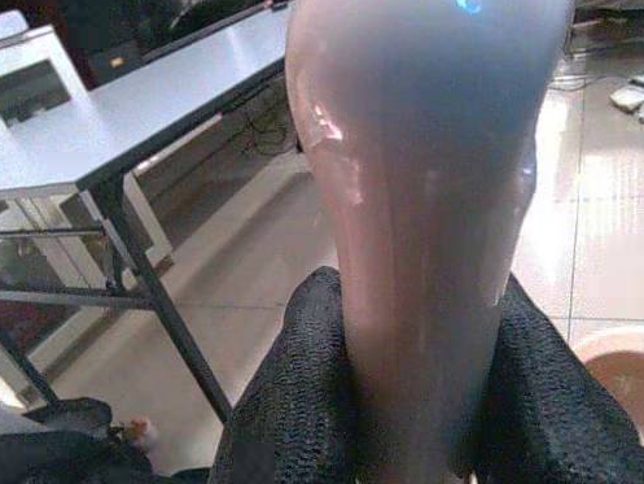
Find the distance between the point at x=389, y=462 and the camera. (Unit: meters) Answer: Roughly 0.071 m.
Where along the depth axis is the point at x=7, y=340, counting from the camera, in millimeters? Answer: Roughly 1191 mm.
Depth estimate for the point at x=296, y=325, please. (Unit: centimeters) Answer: Roughly 7.4 cm.
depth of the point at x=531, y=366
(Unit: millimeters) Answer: Roughly 66 mm.
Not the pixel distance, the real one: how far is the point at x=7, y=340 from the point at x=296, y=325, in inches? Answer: Roughly 52.0 in.
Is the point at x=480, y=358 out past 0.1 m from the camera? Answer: No.
